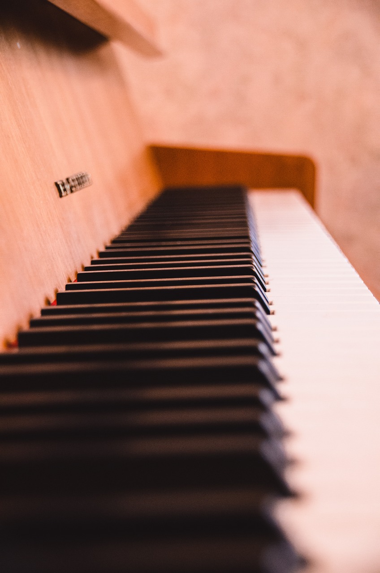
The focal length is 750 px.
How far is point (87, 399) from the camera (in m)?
0.260
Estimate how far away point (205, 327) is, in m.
0.295
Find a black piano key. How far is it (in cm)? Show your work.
Pixel: (144, 331)
Edges: (18, 337), (265, 328)
Span in pixels = √((265 − 18)² + (337 − 328)²) = 247 px
Real span ≈ 9.6 cm
Distance = focal length × real span / span in pixels = 750 × 9.6 / 247 = 29.1 cm
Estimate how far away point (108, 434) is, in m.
0.247
